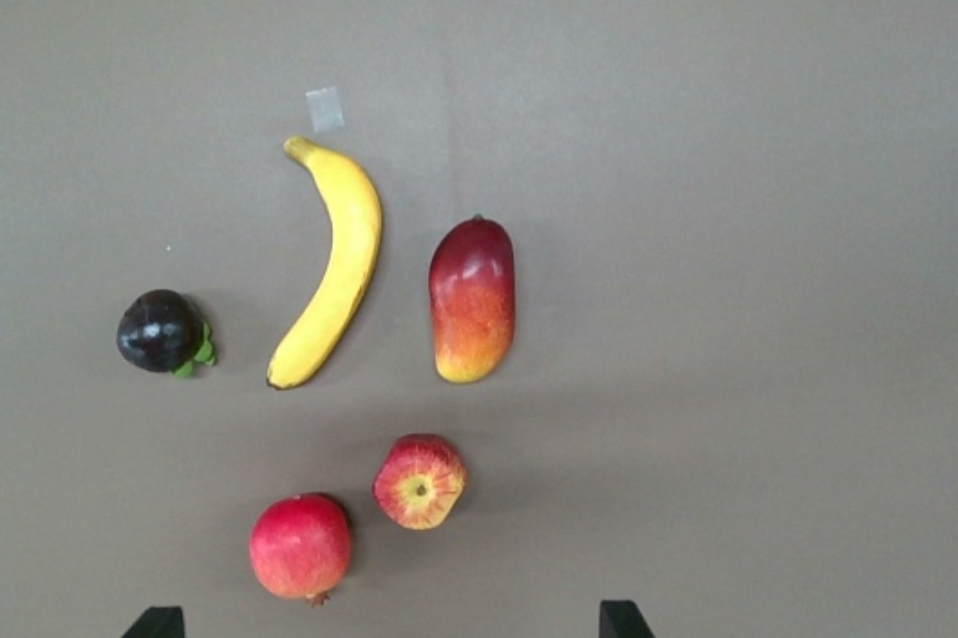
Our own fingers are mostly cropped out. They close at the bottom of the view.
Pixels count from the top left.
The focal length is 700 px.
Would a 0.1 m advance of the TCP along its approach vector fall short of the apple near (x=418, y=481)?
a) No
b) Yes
b
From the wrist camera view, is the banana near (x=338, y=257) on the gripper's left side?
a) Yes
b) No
a
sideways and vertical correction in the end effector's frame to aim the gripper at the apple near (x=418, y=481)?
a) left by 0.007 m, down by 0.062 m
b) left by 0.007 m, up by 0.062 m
a
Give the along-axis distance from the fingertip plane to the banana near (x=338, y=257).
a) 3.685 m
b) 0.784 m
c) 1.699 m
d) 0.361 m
d
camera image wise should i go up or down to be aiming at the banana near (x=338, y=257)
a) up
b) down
a
